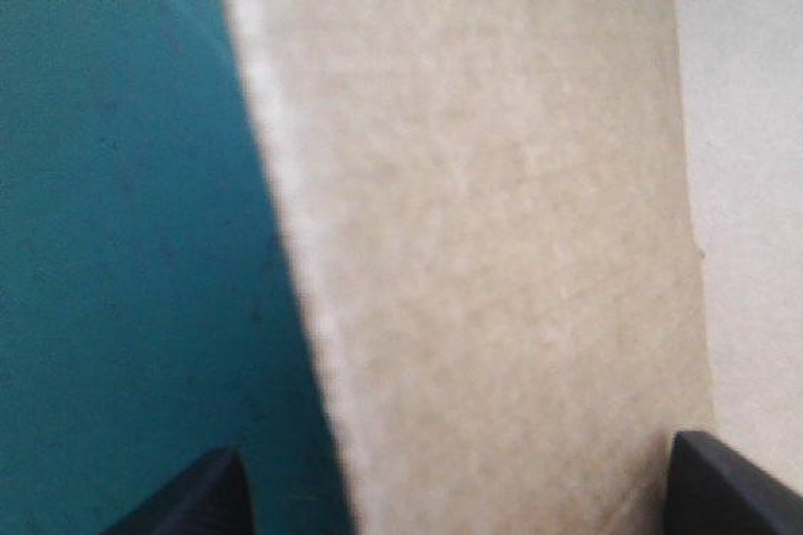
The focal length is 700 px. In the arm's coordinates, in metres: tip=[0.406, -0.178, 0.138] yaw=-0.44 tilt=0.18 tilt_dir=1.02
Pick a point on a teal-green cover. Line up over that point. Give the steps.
Teal-green cover: pixel (114, 212)
Spot straight below the gripper: (459, 491)
Gap right in the picture ≈ -0.079 m
Gap up in the picture ≈ 0.047 m
Picture right, in the arm's axes = (cos(yaw), sin(yaw)) = (cos(-0.44), sin(-0.44)) = (0.905, -0.426)
Picture up, in the arm's axes = (-sin(yaw), cos(yaw)) = (0.426, 0.905)
Move = gap right · picture right + gap up · picture up = -0.079 · (0.905, -0.426) + 0.047 · (0.426, 0.905) = (-0.051, 0.076) m
New position = tip + move = (0.406, -0.178) + (-0.051, 0.076) = (0.355, -0.102) m
Length of the move = √((-0.051)² + 0.076²) = 0.092 m
Lined up before moving (within 0.02 m)? 0.092 ≥ 0.02, so no
